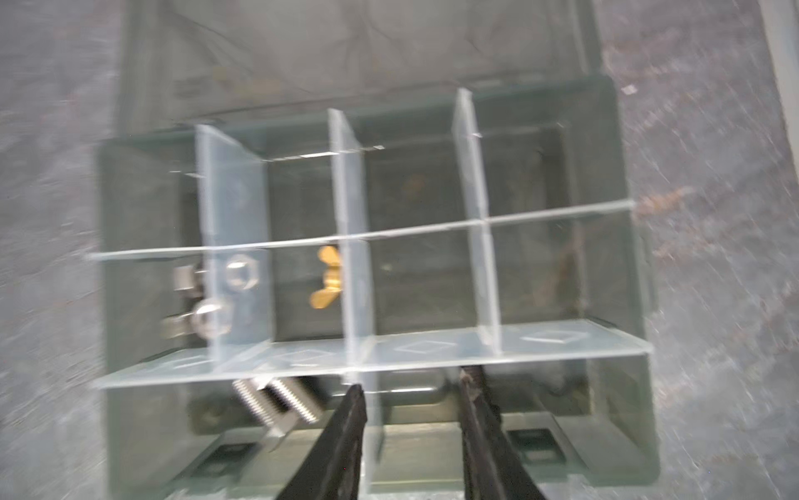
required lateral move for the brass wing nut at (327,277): Left
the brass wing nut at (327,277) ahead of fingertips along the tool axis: 9.6 cm
